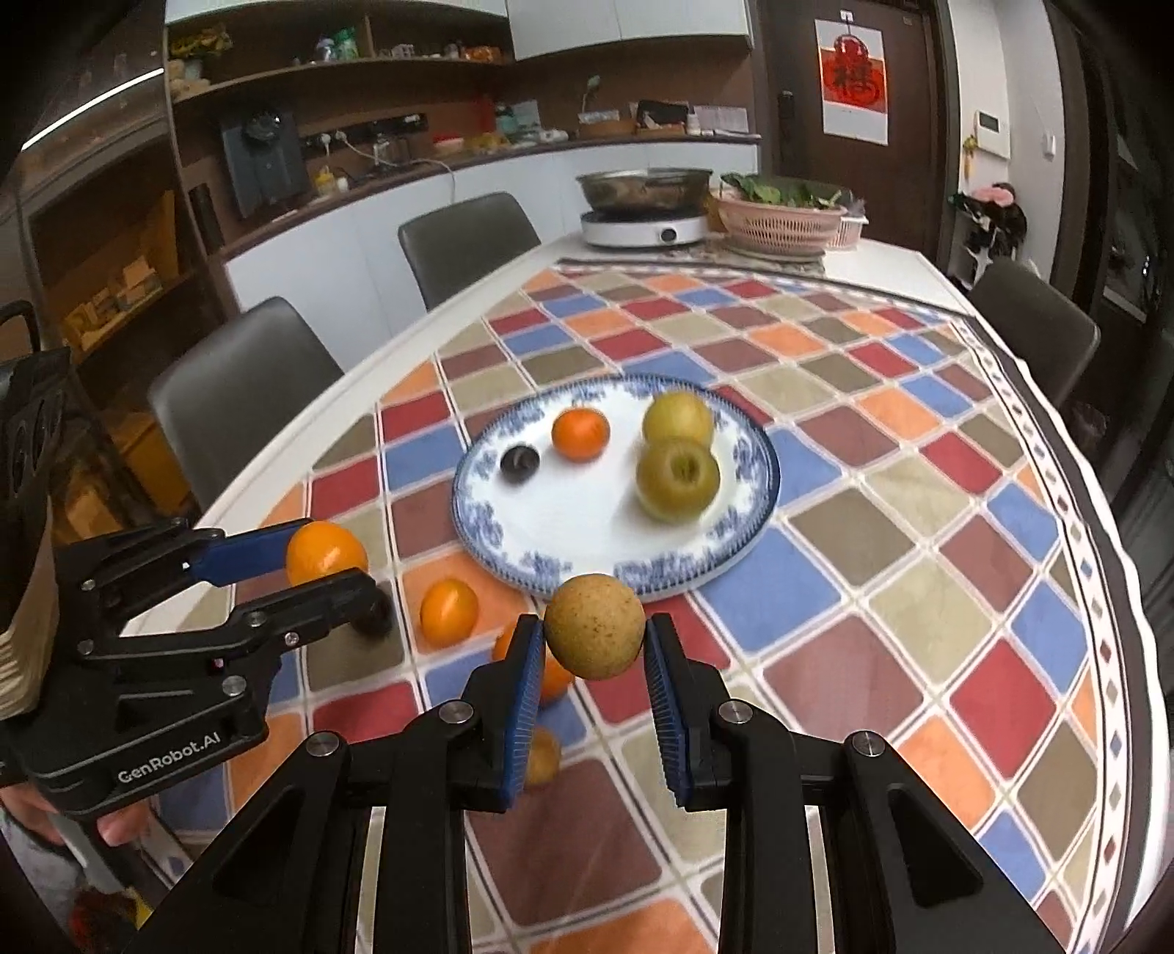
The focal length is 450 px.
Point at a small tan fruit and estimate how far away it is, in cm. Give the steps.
Pixel: (593, 624)
Edges: (594, 574), (594, 679)
Apparent size = 679 - 574 = 105 px
Physical size ≈ 2.9 cm
Distance = focal length × physical size / apparent size = 450 × 2.9 / 105 = 12.4 cm
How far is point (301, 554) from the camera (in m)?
0.14
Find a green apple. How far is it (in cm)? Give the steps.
Pixel: (679, 478)
Edges: (677, 437), (677, 522)
Apparent size = 522 - 437 = 85 px
Physical size ≈ 4.7 cm
Distance = focal length × physical size / apparent size = 450 × 4.7 / 85 = 24.9 cm
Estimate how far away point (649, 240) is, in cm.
67.8
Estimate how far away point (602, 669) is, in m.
0.12
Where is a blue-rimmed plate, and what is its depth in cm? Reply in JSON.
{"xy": [577, 518], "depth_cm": 27.8}
